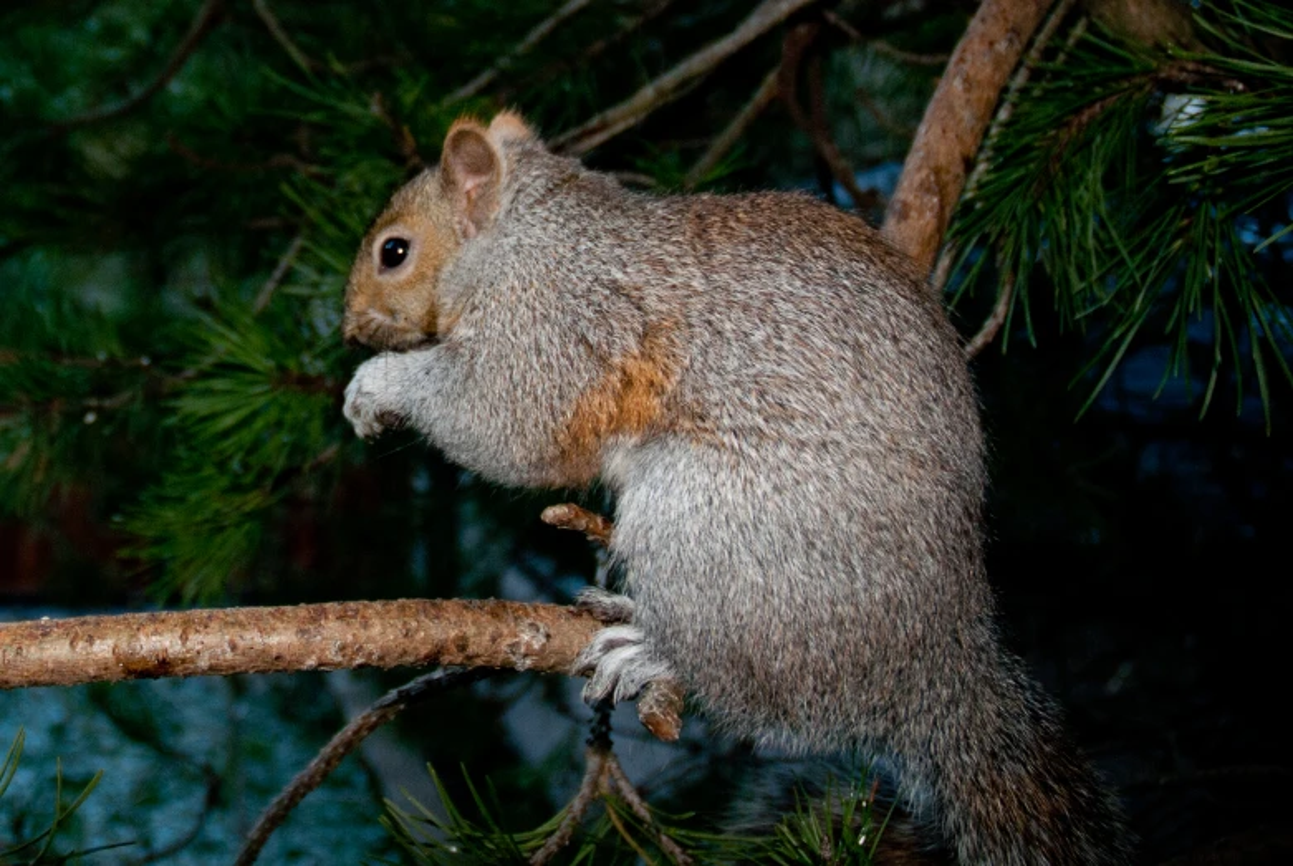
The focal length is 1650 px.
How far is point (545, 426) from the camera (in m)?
0.442
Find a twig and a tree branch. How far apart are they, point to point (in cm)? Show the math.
Twig: at (817, 108), depth: about 51.0 cm
Tree branch: at (735, 129), depth: about 51.6 cm
Gap in the image plane: about 2.5 cm
Depth gap = 51.6 - 51.0 = 0.6 cm
Total distance = sqrt(gap in the image plane^2 + depth gap^2) = sqrt(2.5^2 + 0.6^2) = 2.6 cm
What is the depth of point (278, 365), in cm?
47.5
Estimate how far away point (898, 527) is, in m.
0.399
